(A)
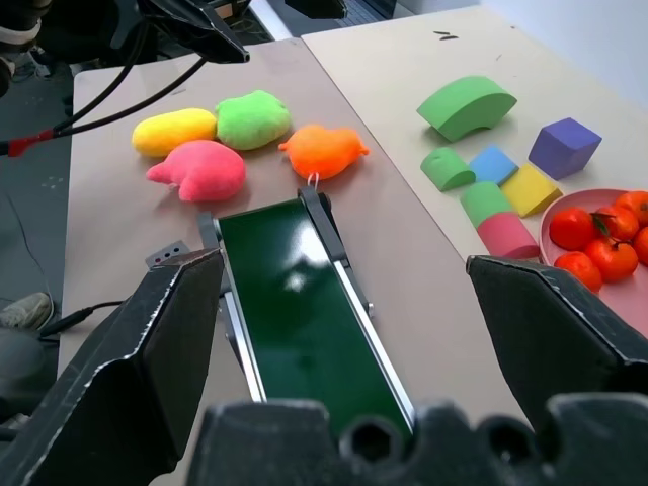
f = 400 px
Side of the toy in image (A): left.
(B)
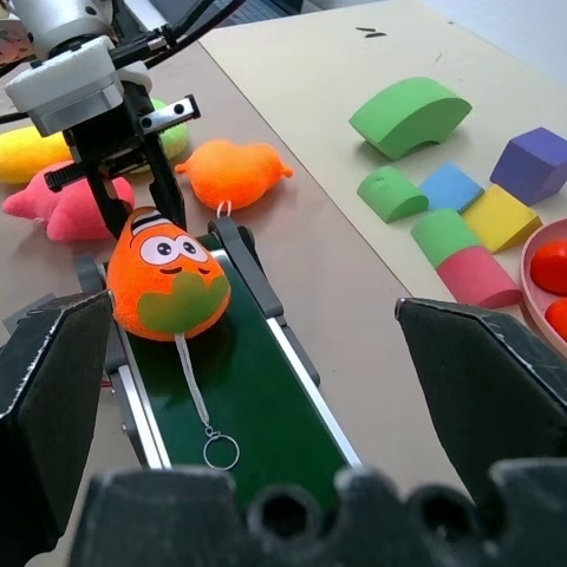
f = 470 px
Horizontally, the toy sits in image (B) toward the right.
